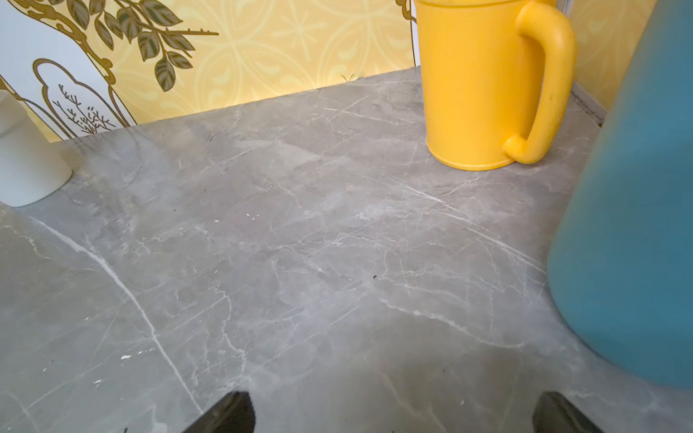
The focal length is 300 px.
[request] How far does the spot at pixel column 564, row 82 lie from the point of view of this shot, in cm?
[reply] Around 16.2 cm
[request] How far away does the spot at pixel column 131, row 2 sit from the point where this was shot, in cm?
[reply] Around 40.9 cm
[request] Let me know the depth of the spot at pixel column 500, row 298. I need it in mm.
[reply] Around 172 mm
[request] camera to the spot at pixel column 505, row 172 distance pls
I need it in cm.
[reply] Around 24.1 cm
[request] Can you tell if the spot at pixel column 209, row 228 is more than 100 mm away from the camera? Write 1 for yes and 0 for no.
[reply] 1
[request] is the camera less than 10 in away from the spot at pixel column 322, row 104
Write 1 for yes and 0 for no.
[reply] 0
